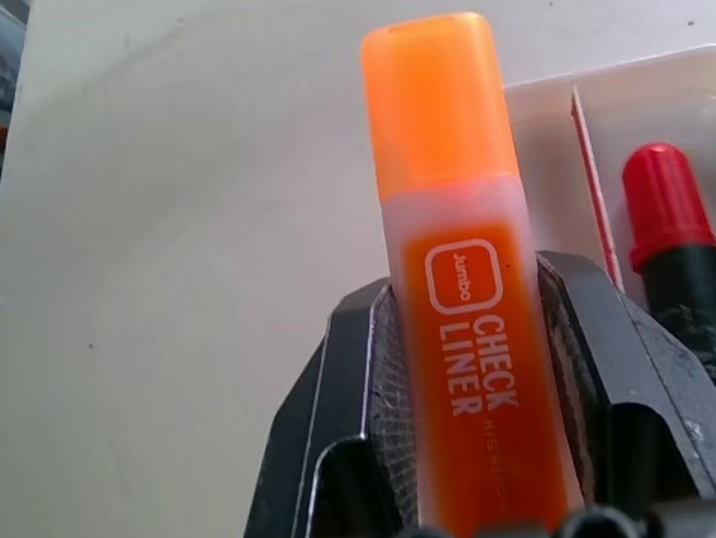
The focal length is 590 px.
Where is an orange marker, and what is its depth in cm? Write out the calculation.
Position in the image: (494, 463)
Opposite edges: (393, 285), (535, 267)
Size in pixels = √((535 − 393)² + (285 − 267)²) = 143 px
Real size ≈ 2.2 cm
Depth = focal length × real size ÷ size in pixels = 590 × 2.2 ÷ 143 = 9.1 cm
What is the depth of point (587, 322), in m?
0.076
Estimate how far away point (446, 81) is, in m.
0.098
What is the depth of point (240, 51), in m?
0.216
